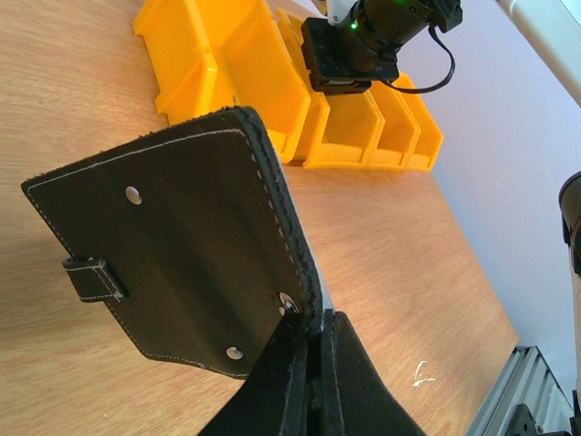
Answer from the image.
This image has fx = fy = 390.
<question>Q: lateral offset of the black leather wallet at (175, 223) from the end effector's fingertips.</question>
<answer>Left by 3.9 cm</answer>
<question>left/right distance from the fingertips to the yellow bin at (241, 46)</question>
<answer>Left by 8.4 cm</answer>
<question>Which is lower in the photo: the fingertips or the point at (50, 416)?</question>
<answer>The point at (50, 416)</answer>
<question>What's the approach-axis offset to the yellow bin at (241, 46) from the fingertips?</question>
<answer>37.8 cm</answer>
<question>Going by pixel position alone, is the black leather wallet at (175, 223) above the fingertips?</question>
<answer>Yes</answer>
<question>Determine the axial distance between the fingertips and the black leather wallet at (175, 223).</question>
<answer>2.2 cm</answer>
